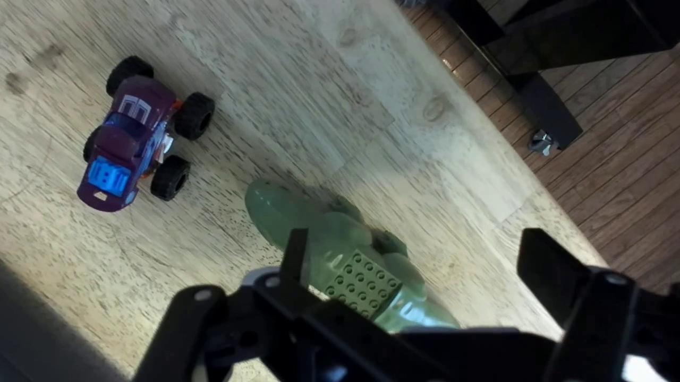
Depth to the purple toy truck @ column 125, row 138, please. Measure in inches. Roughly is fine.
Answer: 8 in
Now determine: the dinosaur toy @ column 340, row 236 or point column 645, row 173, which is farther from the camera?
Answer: point column 645, row 173
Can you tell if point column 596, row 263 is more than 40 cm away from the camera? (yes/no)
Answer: no
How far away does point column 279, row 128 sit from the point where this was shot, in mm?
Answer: 242 mm
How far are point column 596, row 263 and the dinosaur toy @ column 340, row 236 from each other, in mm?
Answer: 188 mm
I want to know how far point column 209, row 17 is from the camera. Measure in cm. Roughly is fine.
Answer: 23 cm
